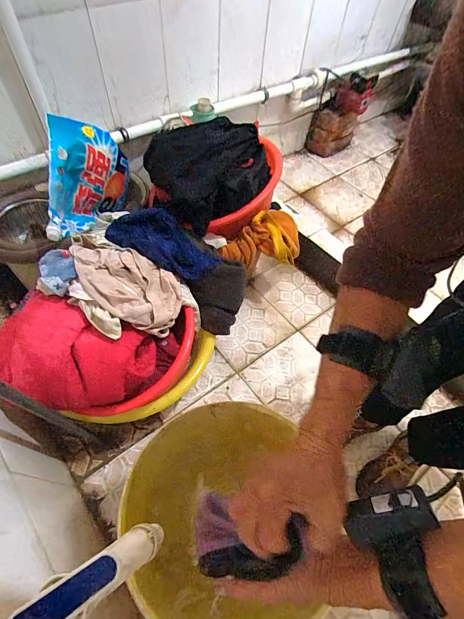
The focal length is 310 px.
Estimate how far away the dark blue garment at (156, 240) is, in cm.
73.3
